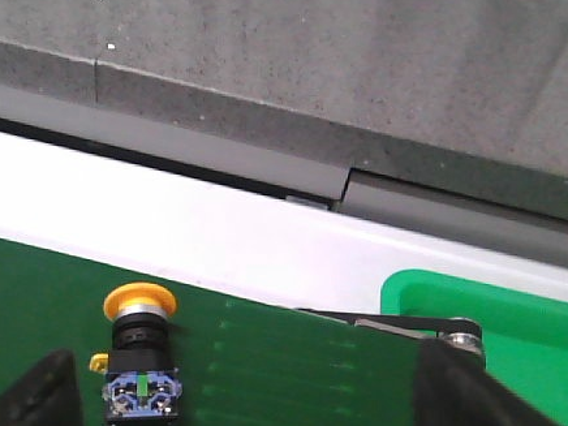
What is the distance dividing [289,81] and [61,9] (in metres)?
0.211

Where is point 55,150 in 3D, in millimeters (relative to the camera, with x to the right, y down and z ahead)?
(-203, -56, 560)

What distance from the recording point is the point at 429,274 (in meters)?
0.487

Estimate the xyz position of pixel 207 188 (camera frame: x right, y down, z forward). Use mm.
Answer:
(-68, -22, 565)

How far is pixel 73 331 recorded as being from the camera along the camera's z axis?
13.41 inches

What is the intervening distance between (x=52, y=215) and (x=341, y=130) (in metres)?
0.239

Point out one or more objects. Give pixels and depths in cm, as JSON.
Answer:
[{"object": "button", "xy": [140, 369], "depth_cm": 29.5}, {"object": "green bin", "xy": [533, 336], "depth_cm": 49.4}]

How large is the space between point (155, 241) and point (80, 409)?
1.347 feet

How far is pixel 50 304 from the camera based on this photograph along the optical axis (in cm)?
35.1

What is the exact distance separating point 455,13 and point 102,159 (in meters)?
0.419

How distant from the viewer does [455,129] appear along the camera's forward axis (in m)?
0.533

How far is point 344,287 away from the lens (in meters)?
0.507

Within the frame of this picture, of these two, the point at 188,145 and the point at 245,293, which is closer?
the point at 245,293

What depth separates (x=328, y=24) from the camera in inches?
25.16

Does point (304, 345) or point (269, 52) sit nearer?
point (304, 345)

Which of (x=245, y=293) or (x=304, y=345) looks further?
(x=245, y=293)

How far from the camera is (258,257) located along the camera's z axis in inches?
20.19

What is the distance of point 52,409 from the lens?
9.0 centimetres
